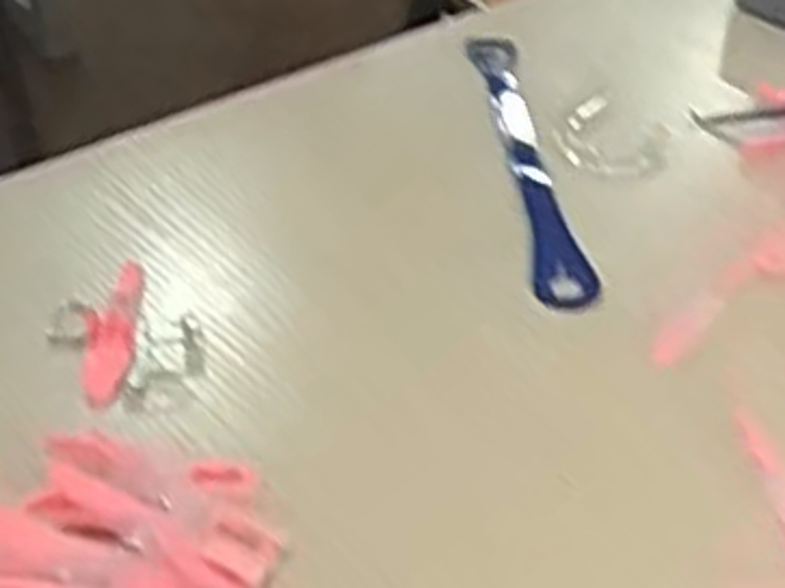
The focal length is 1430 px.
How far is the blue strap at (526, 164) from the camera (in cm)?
68.4
